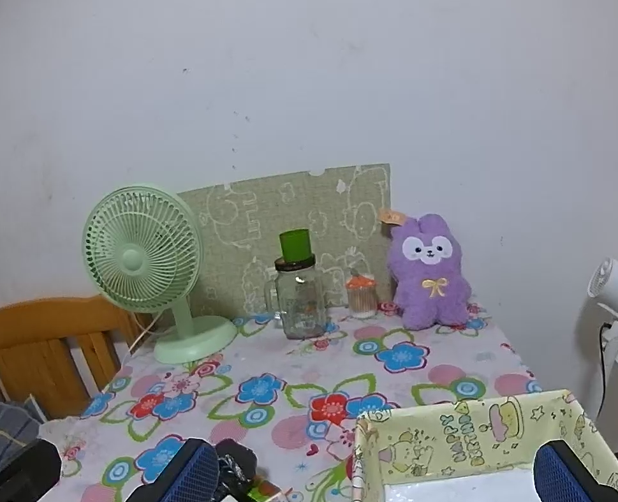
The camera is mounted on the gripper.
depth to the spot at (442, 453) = 29.5 cm
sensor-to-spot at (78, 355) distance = 89.8 cm
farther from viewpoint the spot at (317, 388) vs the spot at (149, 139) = The spot at (149, 139)
